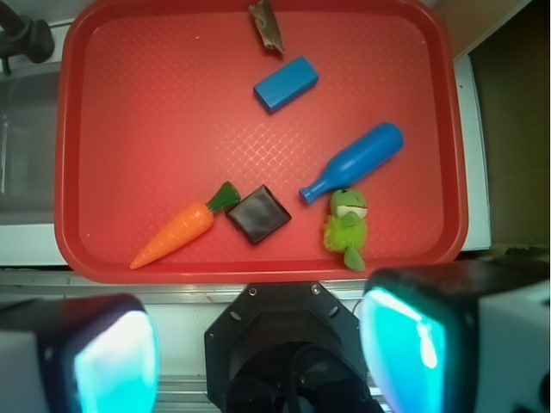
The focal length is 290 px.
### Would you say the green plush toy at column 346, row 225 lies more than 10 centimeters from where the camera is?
yes

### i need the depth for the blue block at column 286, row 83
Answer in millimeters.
Maybe 279 millimeters.

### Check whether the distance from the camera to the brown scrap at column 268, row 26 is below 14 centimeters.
no

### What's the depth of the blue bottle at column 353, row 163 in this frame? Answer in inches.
Maybe 10 inches.

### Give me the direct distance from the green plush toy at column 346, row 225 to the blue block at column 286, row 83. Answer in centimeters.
Looks like 15 centimeters.

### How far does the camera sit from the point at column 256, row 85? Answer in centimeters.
28 centimeters.

